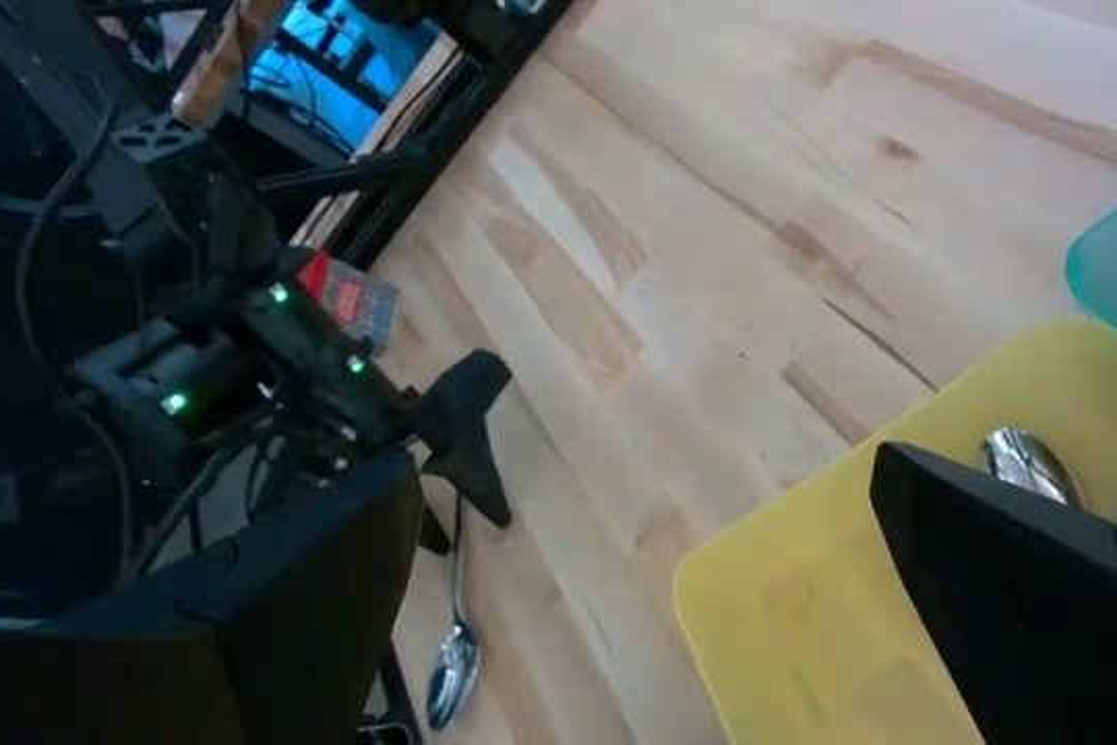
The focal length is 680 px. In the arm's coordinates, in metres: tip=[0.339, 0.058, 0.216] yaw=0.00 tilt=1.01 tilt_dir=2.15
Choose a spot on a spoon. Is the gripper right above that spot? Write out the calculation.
Spoon: at (1020, 462)
Going straight down, the gripper lands at: (1001, 592)
Error right in the picture ≈ 0.022 m
Error up in the picture ≈ 0.042 m
Picture right, in the arm's axes = (cos(yaw), sin(yaw)) = (cos(0.00), sin(0.00)) = (1.000, 0.000)
Picture up, in the arm's axes = (-sin(yaw), cos(yaw)) = (0.000, 1.000)
Move = error right × picture right + error up × picture up = 0.022 × (1.000, 0.000) + 0.042 × (0.000, 1.000) = (0.022, 0.042) m
New position = tip + move = (0.339, 0.058) + (0.022, 0.042) = (0.361, 0.100) m
Distance to move = √(0.022² + 0.042²) = 0.047 m
Lined up (within 0.02 m)? 0.047 ≥ 0.02, so no
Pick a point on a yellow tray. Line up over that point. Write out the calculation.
Yellow tray: at (818, 659)
Going straight down, the gripper lands at: (1001, 592)
Error right in the picture ≈ -0.078 m
Error up in the picture ≈ -0.023 m
Picture right, in the arm's axes = (cos(yaw), sin(yaw)) = (cos(0.00), sin(0.00)) = (1.000, 0.000)
Picture up, in the arm's axes = (-sin(yaw), cos(yaw)) = (0.000, 1.000)
Move = error right × picture right + error up × picture up = -0.078 × (1.000, 0.000) + (-0.023) × (0.000, 1.000) = (-0.078, -0.023) m
New position = tip + move = (0.339, 0.058) + (-0.078, -0.023) = (0.261, 0.035) m
Distance to move = √((-0.078)² + (-0.023)²) = 0.081 m
Already lined up (within 0.02 m)? 0.081 ≥ 0.02, so no
